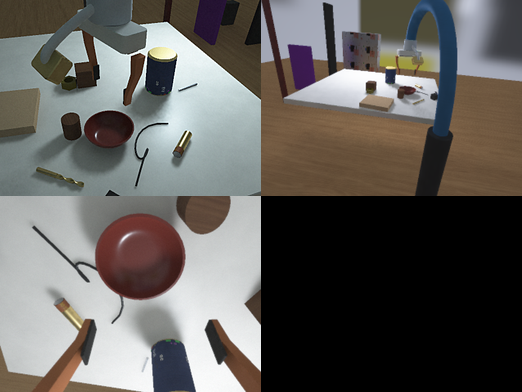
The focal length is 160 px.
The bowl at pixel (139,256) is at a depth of 0.211 m.
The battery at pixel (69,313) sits 0.259 m from the camera.
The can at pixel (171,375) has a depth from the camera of 0.246 m.
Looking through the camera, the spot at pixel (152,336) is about 0.311 m away.
